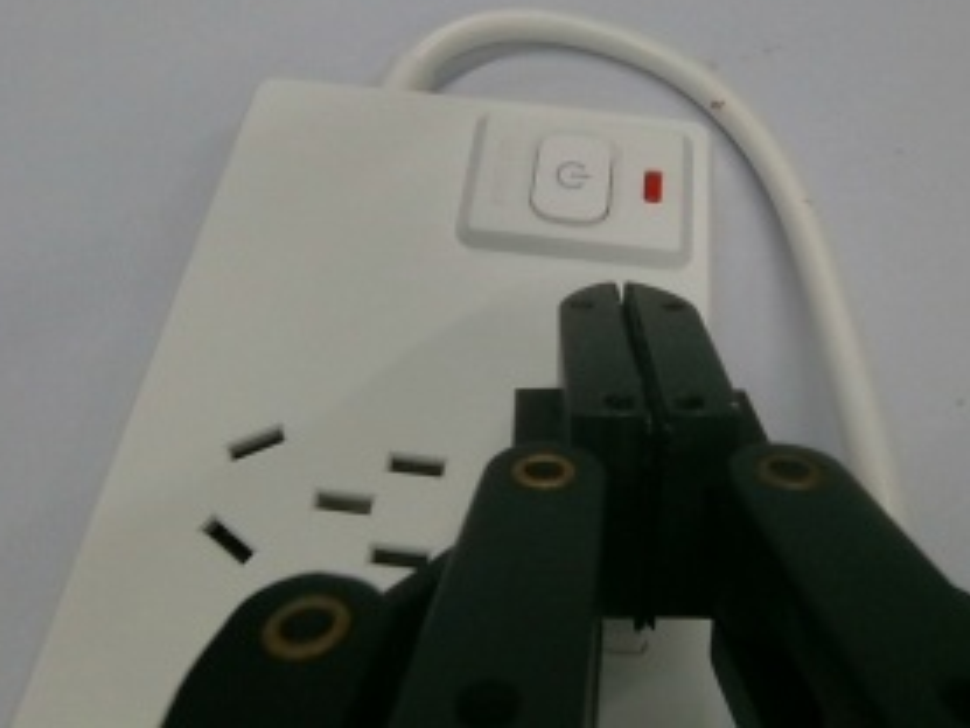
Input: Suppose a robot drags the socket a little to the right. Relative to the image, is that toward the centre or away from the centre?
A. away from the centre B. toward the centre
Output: B
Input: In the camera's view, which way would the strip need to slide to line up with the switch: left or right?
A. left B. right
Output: B
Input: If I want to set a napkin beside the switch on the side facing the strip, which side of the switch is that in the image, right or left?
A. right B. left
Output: B
